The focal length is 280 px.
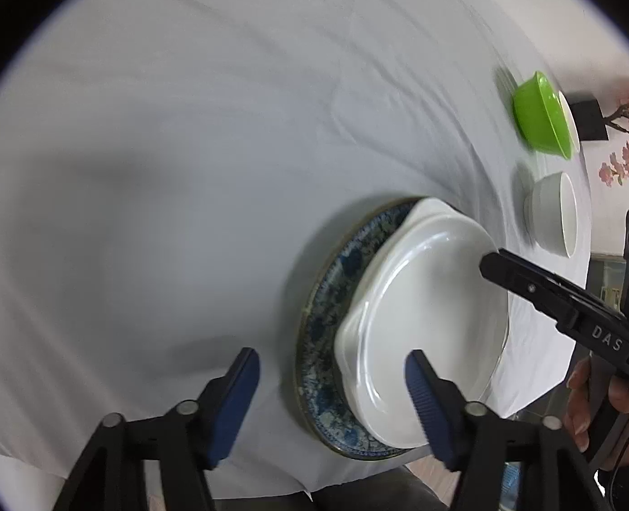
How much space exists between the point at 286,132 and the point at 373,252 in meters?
0.08

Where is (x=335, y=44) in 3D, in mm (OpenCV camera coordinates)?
(11, -145, 148)

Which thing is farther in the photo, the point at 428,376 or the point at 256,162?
the point at 256,162

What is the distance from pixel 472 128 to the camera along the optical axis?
21.1 centimetres

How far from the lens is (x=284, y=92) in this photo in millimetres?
137

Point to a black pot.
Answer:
(593,120)

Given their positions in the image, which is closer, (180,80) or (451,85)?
(180,80)

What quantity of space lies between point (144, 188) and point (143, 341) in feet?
0.24

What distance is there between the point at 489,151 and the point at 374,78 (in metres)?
0.15

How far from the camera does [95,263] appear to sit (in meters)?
0.10

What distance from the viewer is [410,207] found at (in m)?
0.16

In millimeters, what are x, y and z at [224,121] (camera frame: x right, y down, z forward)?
(-47, -69, 125)

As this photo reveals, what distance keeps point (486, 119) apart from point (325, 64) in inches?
7.41

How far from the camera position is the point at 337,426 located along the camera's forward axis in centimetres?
14.4

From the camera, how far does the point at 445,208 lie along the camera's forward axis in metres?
0.15

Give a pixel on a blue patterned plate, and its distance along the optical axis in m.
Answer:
[326, 310], 0.141 m

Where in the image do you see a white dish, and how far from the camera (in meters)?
(430,328), 0.177 meters

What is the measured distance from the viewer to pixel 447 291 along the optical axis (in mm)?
179

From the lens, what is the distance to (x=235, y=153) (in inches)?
5.08

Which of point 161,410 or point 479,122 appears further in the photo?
point 479,122
